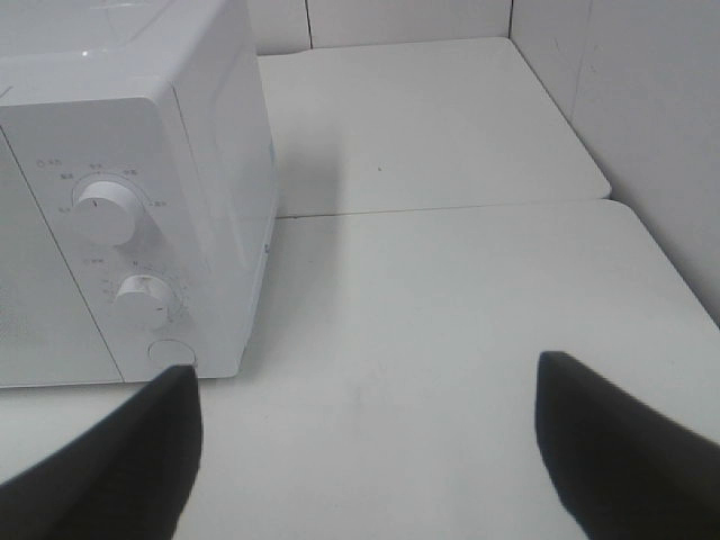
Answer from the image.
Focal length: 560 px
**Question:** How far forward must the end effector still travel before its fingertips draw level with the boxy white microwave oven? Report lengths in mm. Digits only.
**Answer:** 234

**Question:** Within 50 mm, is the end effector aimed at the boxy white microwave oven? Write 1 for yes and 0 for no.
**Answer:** 0

